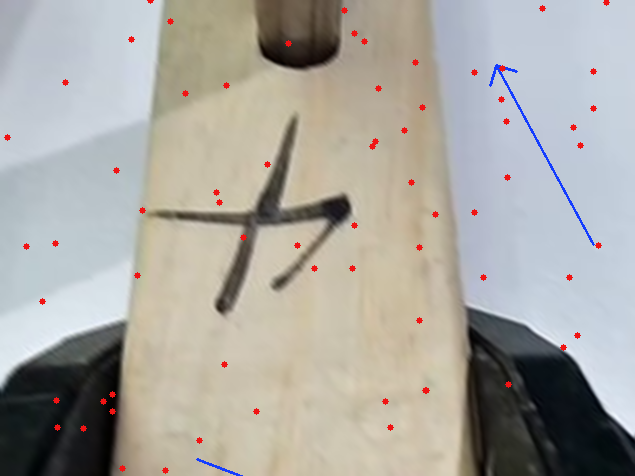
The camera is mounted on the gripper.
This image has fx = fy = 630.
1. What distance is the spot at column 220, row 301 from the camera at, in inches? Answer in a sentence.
The depth of the spot at column 220, row 301 is 3.3 inches.
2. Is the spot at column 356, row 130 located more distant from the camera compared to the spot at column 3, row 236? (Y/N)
N
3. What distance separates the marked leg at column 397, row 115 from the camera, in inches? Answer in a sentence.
The distance between the lens and the marked leg at column 397, row 115 is 3.8 inches.
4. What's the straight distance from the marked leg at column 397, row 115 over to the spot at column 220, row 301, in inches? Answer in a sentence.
The estimated distance from the spot at column 220, row 301 to the marked leg at column 397, row 115 is 1.5 inches.
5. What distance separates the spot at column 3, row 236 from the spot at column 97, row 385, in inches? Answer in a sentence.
The actual distance between the spot at column 3, row 236 and the spot at column 97, row 385 is close to 2.8 inches.
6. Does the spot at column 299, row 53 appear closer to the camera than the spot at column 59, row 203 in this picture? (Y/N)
Y
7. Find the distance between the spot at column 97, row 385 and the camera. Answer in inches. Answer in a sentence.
The spot at column 97, row 385 appears at a camera distance of 2.9 inches.
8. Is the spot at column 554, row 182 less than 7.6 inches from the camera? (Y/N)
Y
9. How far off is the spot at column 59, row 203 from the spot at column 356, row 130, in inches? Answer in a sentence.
Taking depth into account, the spot at column 356, row 130 and the spot at column 59, row 203 are 2.9 inches apart.
